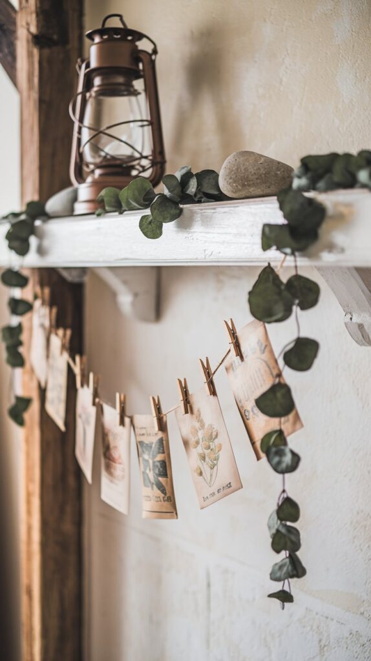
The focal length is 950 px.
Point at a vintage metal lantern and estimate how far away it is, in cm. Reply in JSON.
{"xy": [115, 115], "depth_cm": 127.1}
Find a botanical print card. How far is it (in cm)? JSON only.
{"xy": [256, 383], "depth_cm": 100.5}
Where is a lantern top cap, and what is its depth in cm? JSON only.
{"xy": [117, 32], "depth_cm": 121.1}
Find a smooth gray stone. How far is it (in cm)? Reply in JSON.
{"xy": [253, 175], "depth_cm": 99.4}
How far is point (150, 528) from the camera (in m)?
1.464
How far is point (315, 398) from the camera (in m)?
1.197
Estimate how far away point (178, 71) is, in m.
1.335
